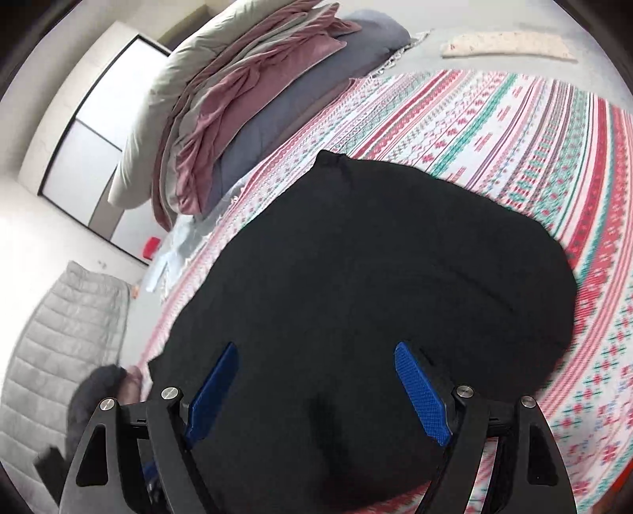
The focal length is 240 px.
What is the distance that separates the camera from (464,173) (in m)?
0.20

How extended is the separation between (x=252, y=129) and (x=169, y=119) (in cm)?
24.1

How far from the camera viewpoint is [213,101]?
462mm

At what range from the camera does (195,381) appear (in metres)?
0.09

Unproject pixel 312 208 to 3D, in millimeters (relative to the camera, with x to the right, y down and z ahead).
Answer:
(-5, -83, 292)

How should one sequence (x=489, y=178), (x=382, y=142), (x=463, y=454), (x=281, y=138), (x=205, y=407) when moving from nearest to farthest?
(x=463, y=454)
(x=205, y=407)
(x=489, y=178)
(x=382, y=142)
(x=281, y=138)

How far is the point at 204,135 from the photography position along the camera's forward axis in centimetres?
52.1

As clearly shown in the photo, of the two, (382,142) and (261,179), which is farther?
(261,179)

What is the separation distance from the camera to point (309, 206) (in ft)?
0.97

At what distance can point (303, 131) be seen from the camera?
1.817 feet

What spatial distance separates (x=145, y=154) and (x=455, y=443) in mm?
774

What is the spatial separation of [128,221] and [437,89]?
7.920ft

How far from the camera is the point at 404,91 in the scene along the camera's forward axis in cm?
35.0

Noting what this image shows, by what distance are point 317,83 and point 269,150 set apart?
24.2 cm

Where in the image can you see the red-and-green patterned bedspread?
(534,139)

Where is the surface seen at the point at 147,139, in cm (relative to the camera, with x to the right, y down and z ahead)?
(-45.3, -36.5, 46.0)

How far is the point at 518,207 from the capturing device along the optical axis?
15.0cm

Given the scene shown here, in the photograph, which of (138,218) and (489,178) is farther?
(138,218)
